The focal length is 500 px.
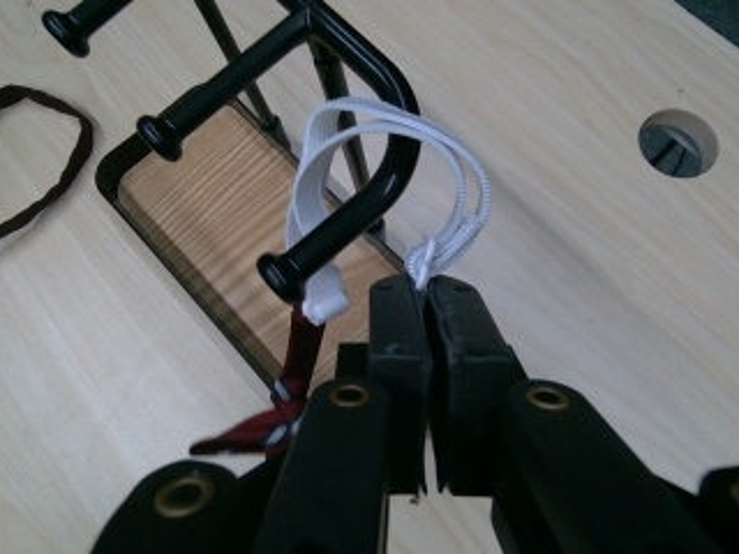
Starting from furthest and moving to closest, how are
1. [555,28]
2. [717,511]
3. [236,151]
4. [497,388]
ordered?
1. [555,28]
2. [236,151]
3. [497,388]
4. [717,511]

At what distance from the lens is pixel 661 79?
0.329 m

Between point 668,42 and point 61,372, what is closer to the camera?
point 61,372

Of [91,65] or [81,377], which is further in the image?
[91,65]

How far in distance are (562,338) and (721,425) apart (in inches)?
3.75

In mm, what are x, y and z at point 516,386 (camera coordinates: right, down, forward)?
(21, 16, 73)

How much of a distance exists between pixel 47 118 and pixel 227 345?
209mm

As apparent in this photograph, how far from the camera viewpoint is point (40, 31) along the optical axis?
36.3cm

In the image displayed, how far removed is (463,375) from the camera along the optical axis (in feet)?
0.246

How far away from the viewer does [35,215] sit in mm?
325

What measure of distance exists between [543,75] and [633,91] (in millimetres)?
59

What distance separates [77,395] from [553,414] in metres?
0.304

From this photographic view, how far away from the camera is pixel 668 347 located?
285mm

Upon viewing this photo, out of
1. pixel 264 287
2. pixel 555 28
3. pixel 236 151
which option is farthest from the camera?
pixel 555 28

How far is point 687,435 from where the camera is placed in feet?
0.896

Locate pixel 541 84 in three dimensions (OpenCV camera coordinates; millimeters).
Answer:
(114, -128, 333)

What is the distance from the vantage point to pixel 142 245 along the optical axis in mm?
316

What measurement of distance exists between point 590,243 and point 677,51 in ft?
0.500

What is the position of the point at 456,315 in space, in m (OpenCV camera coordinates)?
(0.015, 0.007, 0.090)

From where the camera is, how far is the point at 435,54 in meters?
0.342

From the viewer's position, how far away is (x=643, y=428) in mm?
275

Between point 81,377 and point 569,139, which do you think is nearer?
point 81,377

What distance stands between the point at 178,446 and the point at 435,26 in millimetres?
318
